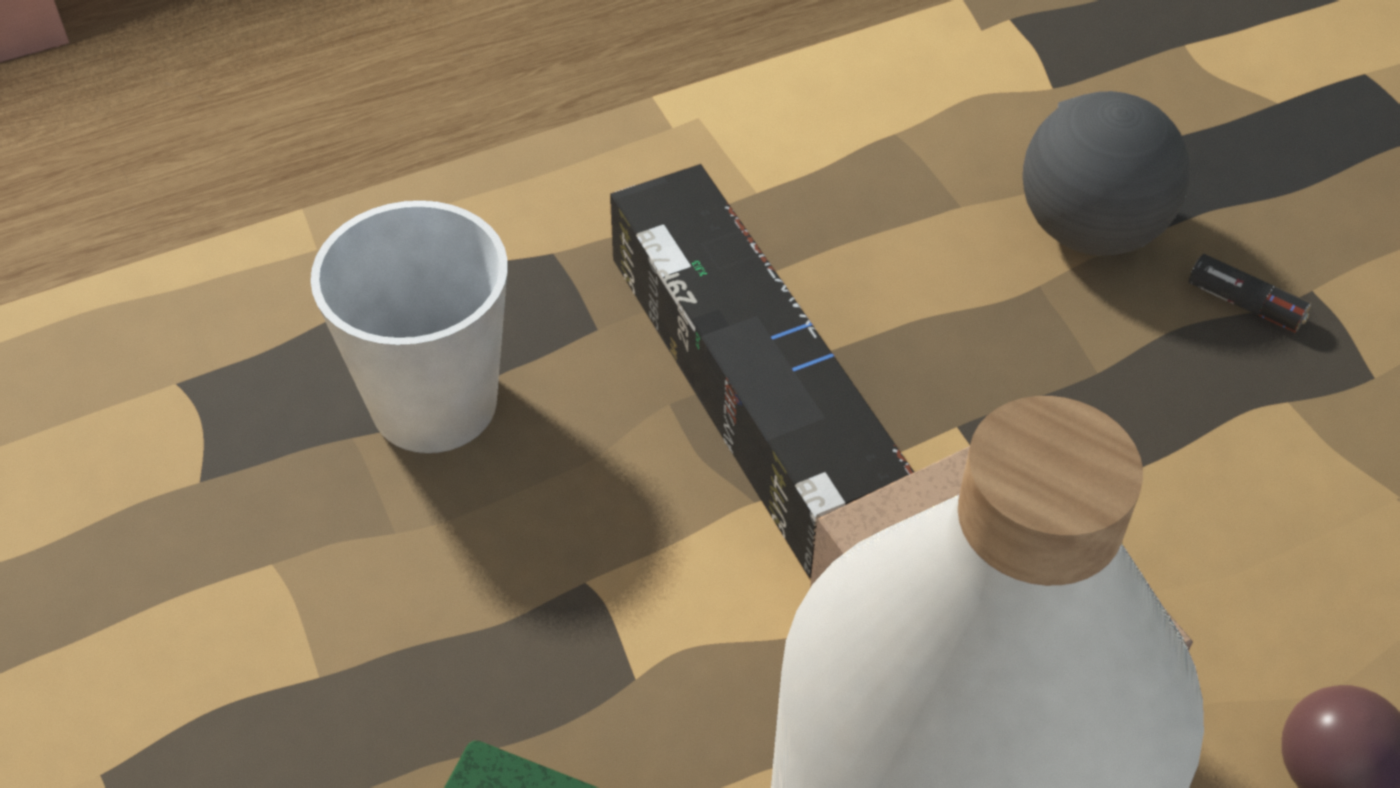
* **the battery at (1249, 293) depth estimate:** 28.4 inches
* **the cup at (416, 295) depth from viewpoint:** 26.9 inches
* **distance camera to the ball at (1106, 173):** 27.5 inches
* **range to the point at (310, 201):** 68.0 inches
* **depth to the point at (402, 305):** 27.0 inches
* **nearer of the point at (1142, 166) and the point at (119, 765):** the point at (119, 765)
